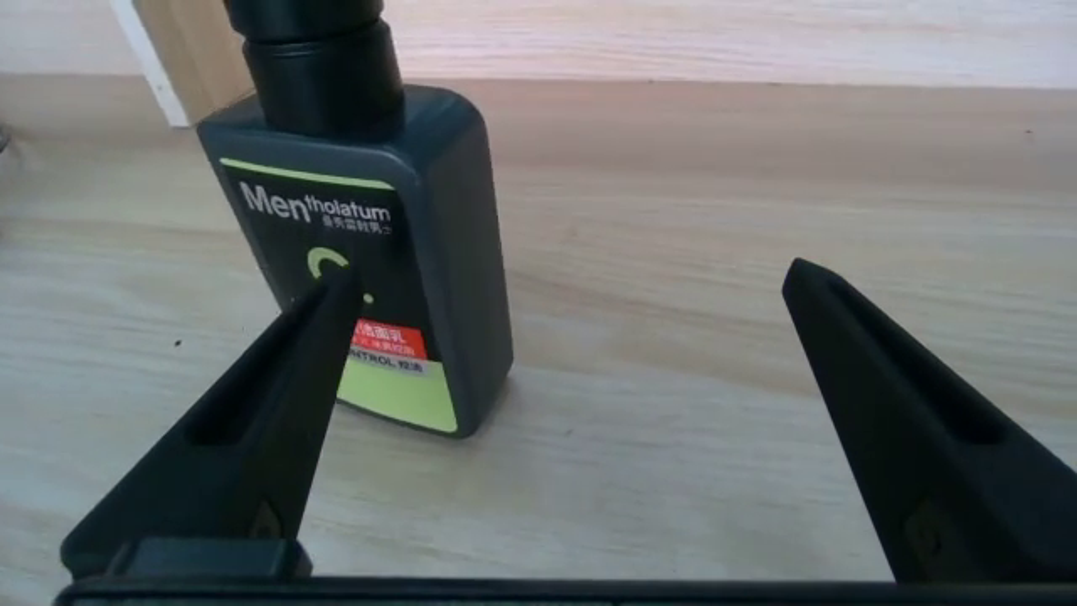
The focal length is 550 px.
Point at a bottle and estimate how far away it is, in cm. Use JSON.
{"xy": [349, 152], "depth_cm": 11.5}
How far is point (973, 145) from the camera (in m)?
0.298
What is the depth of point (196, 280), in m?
0.247
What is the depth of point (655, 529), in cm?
15.2
